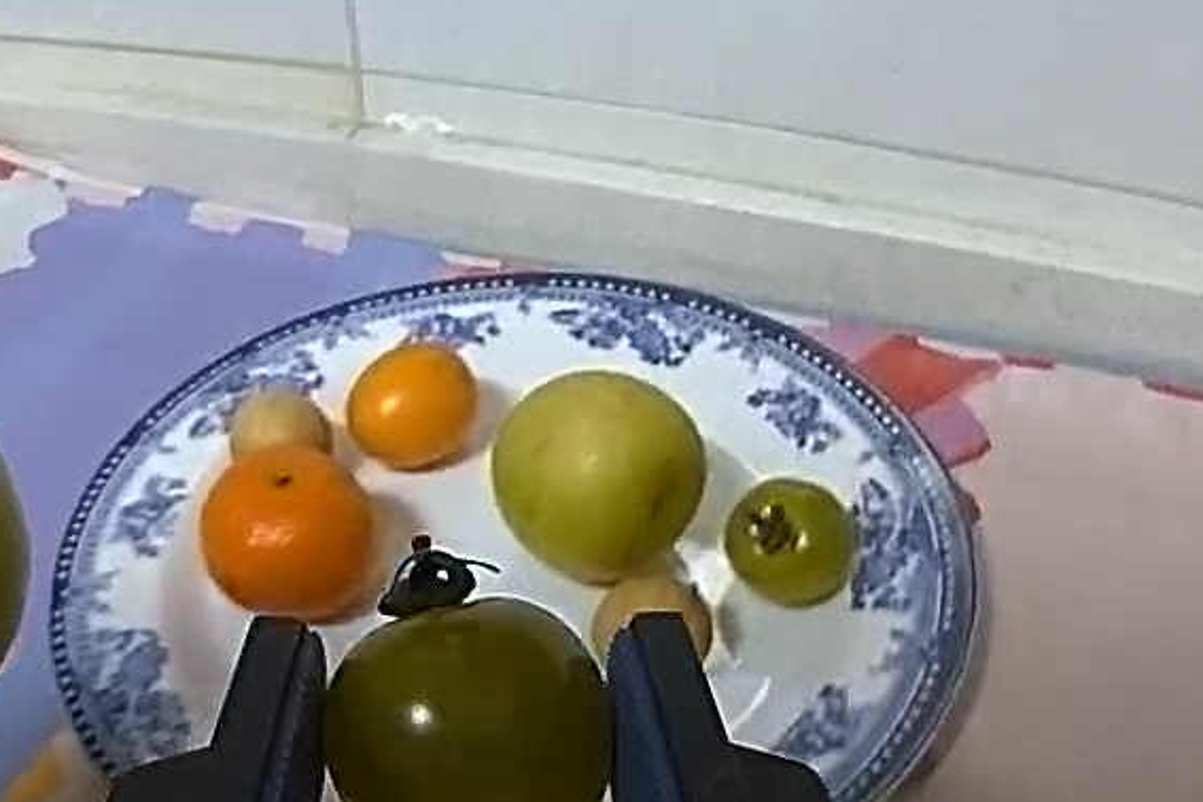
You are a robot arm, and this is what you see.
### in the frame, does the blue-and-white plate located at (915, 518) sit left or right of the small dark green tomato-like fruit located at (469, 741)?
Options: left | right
right

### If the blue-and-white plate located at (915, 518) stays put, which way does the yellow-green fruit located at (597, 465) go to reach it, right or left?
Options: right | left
right

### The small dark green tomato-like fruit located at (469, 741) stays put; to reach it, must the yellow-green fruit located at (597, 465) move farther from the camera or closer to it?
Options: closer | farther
closer

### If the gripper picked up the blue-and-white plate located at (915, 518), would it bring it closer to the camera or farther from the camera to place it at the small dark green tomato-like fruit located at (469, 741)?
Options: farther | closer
closer

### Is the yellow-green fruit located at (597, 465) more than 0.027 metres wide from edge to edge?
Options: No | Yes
Yes

